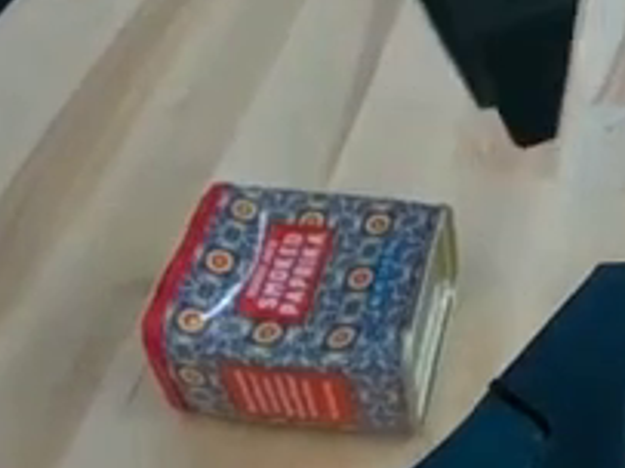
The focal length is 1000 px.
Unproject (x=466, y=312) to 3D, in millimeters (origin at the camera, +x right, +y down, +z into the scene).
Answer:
(54, 27, 351)

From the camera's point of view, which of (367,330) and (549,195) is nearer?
(367,330)

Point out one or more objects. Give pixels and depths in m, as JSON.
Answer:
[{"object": "small tin-like box", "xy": [303, 312], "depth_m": 0.311}]

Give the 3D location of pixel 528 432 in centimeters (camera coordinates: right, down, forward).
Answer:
(1.5, 1.4, 6.9)

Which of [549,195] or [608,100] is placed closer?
[549,195]

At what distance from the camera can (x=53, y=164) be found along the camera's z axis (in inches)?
17.08

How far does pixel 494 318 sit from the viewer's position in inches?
13.64

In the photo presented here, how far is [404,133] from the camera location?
16.46 inches

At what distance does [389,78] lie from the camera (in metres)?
0.44

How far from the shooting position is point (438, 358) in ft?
1.12

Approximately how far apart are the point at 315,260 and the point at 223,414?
0.06 metres

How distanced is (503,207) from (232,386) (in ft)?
0.41

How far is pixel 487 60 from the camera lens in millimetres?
235

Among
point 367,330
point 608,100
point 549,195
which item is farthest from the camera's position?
point 608,100

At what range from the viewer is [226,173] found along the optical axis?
16.36 inches

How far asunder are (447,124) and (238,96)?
93 mm

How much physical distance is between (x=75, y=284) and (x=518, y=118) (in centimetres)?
19.8

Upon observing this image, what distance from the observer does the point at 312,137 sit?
16.71 inches
